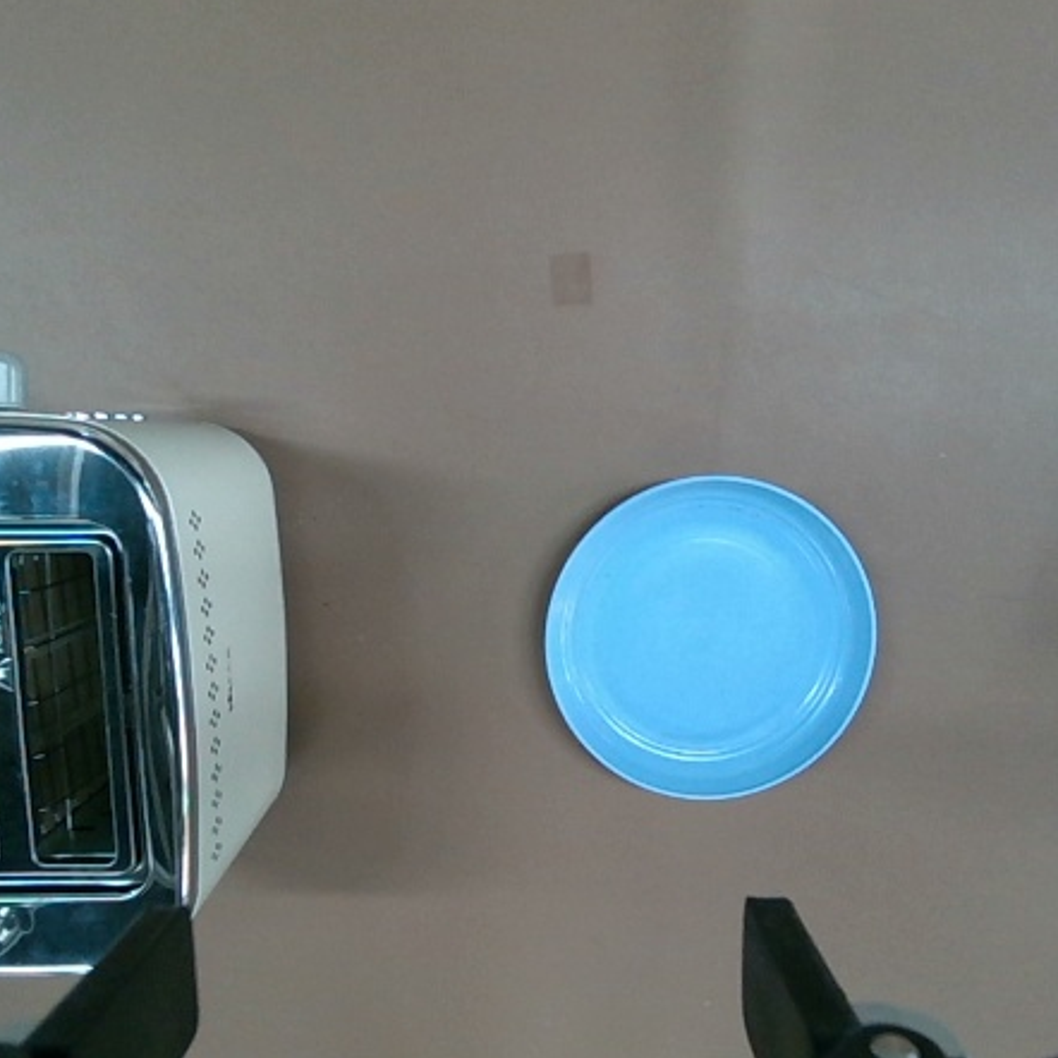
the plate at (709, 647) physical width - 197 millimetres.
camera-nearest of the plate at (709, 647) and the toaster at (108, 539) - The toaster.
